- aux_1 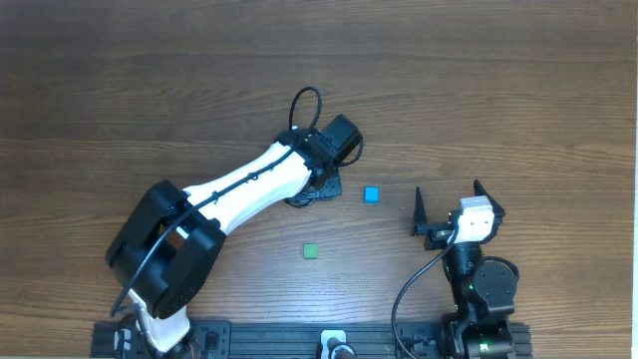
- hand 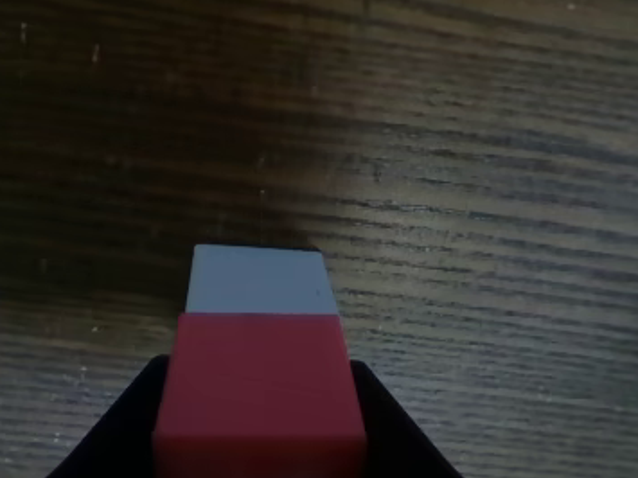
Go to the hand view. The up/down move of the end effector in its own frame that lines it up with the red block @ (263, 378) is 1.5 centimeters up.
